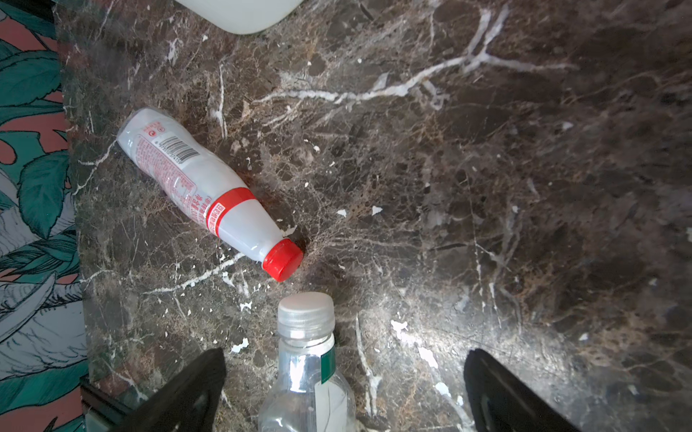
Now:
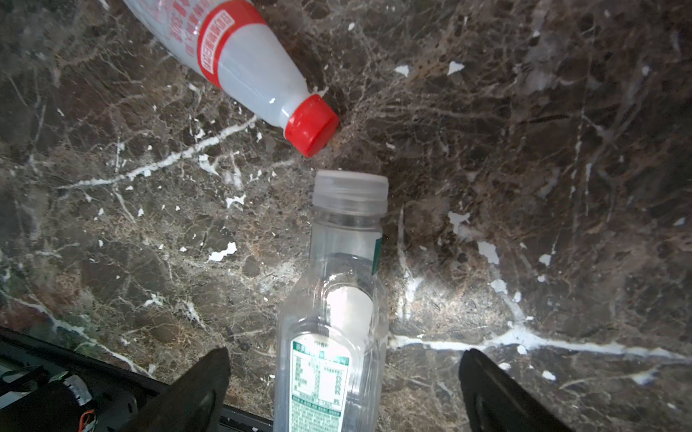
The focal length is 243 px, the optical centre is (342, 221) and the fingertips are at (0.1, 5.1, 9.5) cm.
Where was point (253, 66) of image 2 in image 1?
[240, 228]
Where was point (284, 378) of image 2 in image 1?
out of view
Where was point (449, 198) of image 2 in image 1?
[389, 309]
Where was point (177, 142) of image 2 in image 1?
[209, 262]
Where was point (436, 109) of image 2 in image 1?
[368, 240]
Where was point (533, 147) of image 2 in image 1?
[443, 268]
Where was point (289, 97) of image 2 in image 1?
[264, 244]
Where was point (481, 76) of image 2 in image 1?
[395, 215]
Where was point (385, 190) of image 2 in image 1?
[326, 314]
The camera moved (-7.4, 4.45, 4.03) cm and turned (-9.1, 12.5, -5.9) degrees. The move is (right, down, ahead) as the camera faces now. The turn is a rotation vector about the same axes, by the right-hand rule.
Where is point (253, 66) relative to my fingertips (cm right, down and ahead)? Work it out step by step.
Match in image 1: (240, 228)
Lens distortion: small, but non-square pixels can throw off triangulation
Depth by eye ≈ 12.7 cm
Right of the camera ≈ -4.7 cm
Down from the camera ≈ -7.6 cm
Offset = (right, down, depth) - fingertips = (-4.7, -7.6, 12.7) - (0.1, 5.1, 9.5) = (-4.8, -12.7, 3.2) cm
Between the fingers? no
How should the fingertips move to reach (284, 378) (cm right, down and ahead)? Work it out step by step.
Match in image 1: out of view, so can't triangulate
Depth by eye ≈ 12.6 cm
Right of the camera ≈ -3.0 cm
Down from the camera ≈ 7.6 cm
Offset = (right, down, depth) - fingertips = (-3.0, 7.6, 12.6) - (0.1, 5.1, 9.5) = (-3.1, 2.5, 3.1) cm
Between the fingers? no
